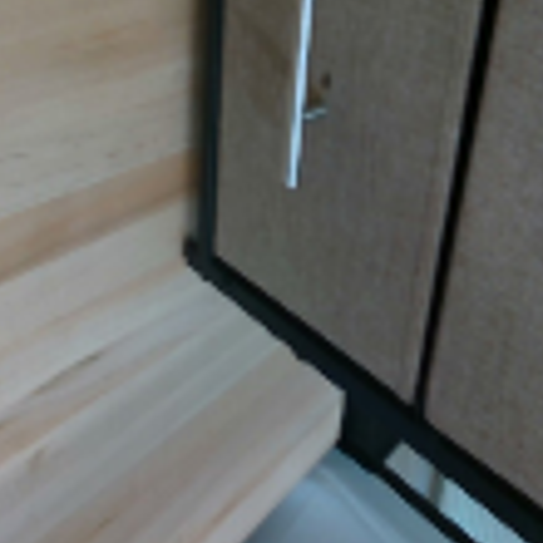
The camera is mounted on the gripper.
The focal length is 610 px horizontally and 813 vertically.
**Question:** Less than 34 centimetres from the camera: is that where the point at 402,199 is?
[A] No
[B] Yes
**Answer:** A

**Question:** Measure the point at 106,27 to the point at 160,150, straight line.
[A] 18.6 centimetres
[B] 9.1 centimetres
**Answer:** B

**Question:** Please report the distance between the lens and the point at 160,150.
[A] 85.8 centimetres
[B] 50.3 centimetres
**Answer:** B

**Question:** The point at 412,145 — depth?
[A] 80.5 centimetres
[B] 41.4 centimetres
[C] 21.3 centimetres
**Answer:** B

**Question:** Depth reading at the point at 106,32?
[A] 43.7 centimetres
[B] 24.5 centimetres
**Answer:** A

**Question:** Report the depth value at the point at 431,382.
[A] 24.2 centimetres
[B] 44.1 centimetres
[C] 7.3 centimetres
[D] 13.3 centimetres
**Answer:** B

